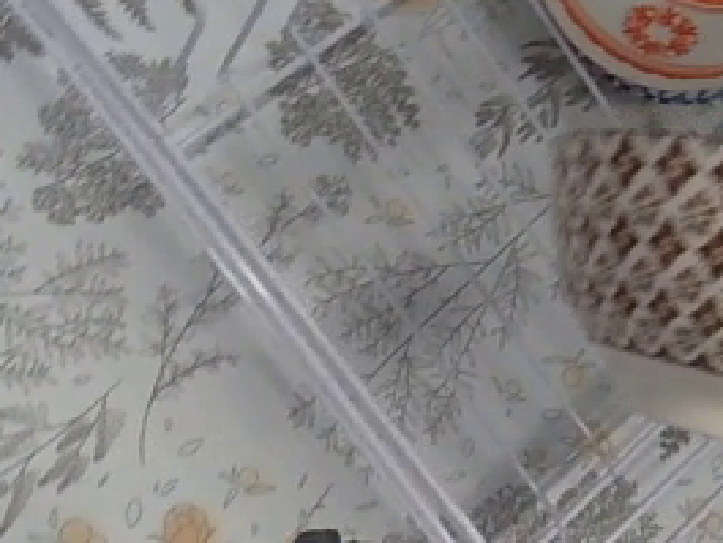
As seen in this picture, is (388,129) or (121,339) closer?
(121,339)

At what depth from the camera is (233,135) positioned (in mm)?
407

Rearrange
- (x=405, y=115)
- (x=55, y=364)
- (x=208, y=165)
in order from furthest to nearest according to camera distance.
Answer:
(x=405, y=115), (x=208, y=165), (x=55, y=364)

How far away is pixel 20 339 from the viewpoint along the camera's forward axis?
371 mm

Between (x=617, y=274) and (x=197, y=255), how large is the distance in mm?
191

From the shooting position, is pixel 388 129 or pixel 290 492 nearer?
pixel 290 492

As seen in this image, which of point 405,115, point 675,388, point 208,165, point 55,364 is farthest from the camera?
point 405,115

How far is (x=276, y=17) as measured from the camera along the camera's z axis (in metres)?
0.42

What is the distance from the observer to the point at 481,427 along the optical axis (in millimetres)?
413

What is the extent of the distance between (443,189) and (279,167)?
0.214ft

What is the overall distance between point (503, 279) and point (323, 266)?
0.07 meters

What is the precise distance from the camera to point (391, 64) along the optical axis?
43.1cm

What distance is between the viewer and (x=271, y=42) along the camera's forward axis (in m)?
0.42

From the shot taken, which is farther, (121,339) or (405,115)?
(405,115)

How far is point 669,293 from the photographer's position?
0.23 meters

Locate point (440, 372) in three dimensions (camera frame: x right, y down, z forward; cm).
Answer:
(3.0, 3.9, 41.3)

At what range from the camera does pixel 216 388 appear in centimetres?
38.7

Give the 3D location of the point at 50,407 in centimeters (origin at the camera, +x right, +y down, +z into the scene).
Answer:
(-10.8, 4.7, 36.9)

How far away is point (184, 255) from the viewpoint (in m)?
0.39

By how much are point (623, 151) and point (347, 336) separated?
0.18 meters

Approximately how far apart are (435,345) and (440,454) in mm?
42

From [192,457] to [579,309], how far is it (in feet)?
0.57

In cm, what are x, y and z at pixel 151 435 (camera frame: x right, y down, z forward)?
(-7.5, 5.8, 37.7)
